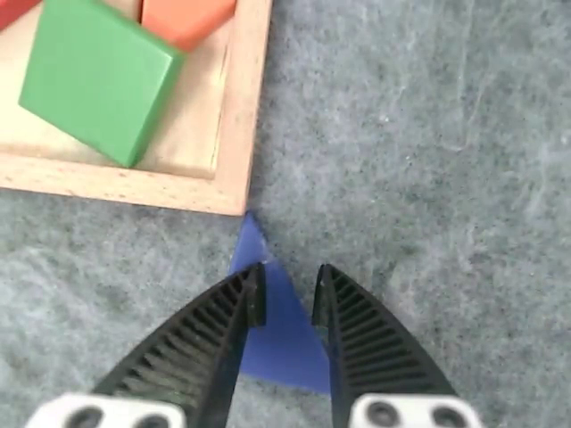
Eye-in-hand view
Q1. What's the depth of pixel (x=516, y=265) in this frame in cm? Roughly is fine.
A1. 14 cm

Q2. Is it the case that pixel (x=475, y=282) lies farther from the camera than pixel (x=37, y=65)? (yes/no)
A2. Yes

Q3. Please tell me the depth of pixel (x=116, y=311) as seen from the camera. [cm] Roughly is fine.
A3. 13 cm

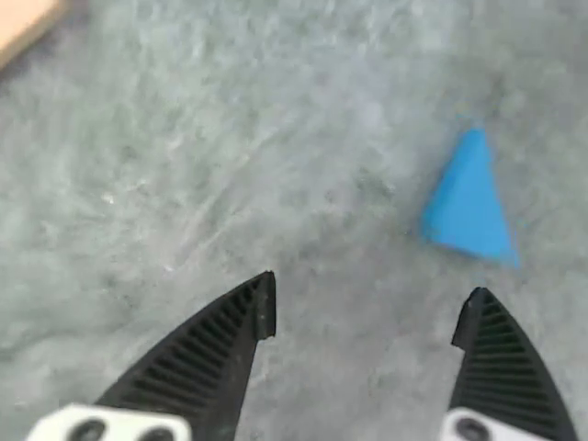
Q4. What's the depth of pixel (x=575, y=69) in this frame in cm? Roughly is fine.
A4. 14 cm

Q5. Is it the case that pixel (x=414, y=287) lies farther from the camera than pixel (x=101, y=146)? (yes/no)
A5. Yes

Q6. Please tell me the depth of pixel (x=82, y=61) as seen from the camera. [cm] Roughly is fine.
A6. 11 cm

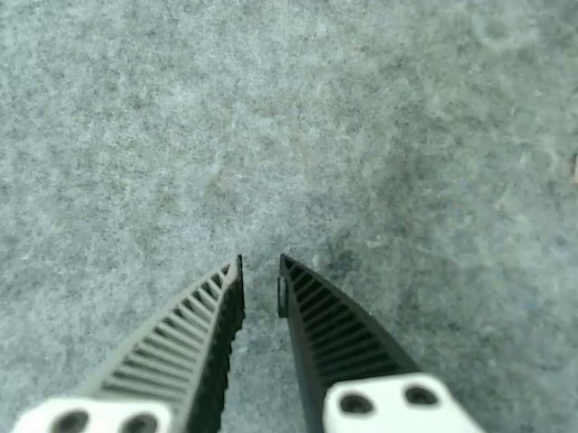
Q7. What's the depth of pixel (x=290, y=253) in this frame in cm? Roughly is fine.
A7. 15 cm

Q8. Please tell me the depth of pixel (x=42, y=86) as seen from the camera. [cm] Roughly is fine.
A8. 16 cm

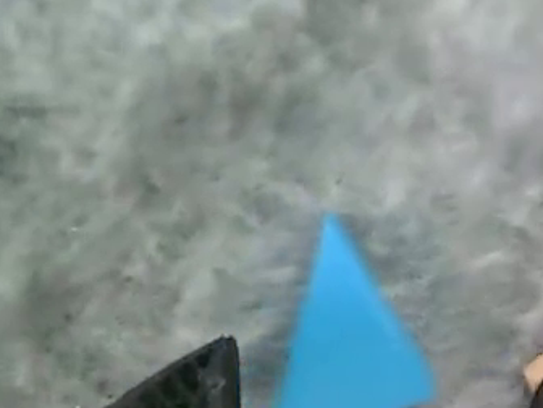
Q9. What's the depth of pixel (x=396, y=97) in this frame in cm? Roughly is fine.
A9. 12 cm

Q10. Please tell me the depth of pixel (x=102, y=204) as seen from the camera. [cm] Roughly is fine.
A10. 13 cm

